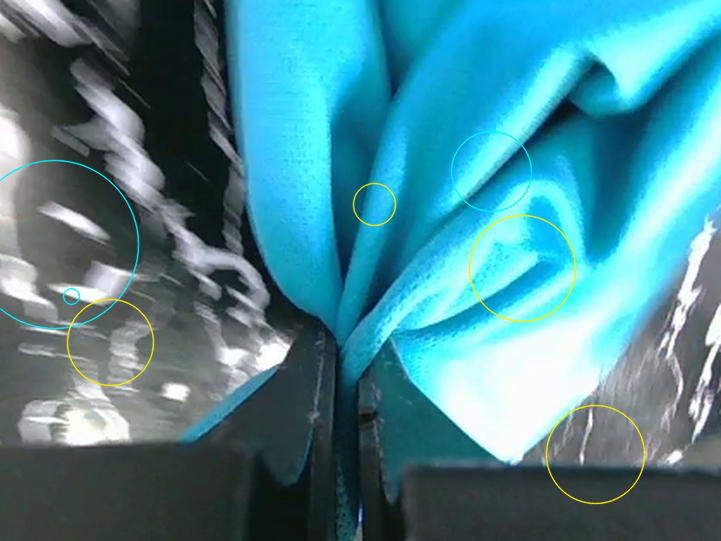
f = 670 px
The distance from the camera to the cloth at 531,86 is 13 cm.
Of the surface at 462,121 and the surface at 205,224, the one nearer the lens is the surface at 462,121.
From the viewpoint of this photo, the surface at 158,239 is 18 cm away.
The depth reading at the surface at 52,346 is 19 cm.
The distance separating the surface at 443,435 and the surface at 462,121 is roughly 7 cm.
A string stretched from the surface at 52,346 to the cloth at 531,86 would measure 14 cm.
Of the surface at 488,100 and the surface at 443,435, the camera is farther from the surface at 488,100.
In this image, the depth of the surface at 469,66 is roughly 14 cm.
